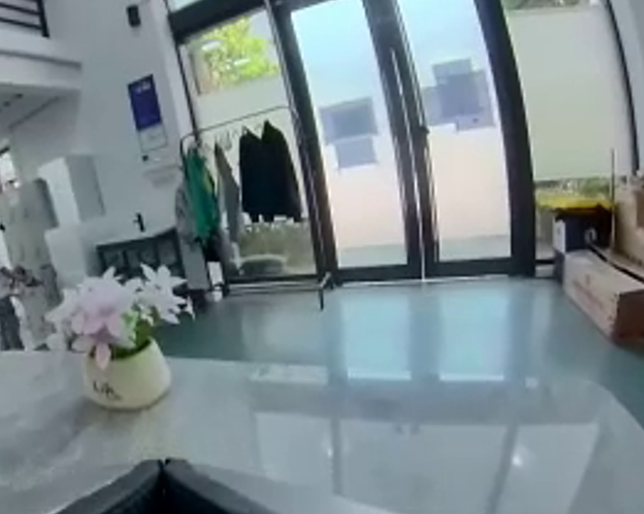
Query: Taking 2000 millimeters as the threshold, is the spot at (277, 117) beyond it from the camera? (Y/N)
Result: Y
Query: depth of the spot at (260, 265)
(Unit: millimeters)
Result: Seen from the camera, the spot at (260, 265) lies at a depth of 3459 millimeters.
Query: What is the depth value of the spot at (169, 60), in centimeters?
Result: The spot at (169, 60) appears at a camera distance of 281.6 centimeters.
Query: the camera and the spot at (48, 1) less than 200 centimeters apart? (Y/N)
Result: N
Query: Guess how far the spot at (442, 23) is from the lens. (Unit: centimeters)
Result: Measured from the camera, the spot at (442, 23) is 271.6 centimeters away.
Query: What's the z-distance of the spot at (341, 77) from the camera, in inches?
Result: From where the picture was taken, the spot at (341, 77) is about 115.2 inches away.
